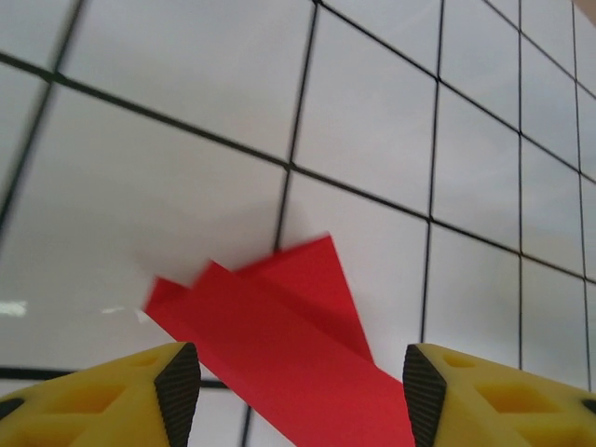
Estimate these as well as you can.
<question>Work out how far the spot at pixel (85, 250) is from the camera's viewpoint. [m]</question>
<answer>About 0.129 metres from the camera.</answer>
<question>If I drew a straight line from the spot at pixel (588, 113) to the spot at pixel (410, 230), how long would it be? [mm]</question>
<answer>~302 millimetres</answer>
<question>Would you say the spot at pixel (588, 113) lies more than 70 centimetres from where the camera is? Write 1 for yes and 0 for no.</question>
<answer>0</answer>
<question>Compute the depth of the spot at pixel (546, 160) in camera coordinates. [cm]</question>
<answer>That's 31.1 centimetres.</answer>
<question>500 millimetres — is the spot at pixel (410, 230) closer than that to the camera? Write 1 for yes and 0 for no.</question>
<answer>1</answer>
